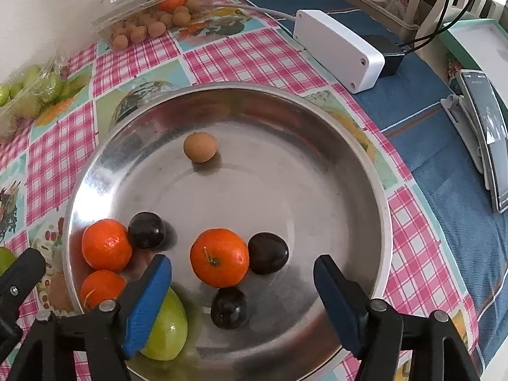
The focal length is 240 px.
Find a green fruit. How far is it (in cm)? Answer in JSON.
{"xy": [167, 331], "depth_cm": 11.6}
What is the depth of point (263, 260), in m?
0.138
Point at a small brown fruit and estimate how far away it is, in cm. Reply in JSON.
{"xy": [200, 147], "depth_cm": 17.3}
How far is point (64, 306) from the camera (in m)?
0.151
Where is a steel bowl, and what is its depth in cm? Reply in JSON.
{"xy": [358, 147], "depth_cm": 14.4}
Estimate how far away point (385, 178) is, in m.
0.169
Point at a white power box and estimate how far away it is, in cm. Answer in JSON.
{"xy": [338, 49], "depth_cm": 18.6}
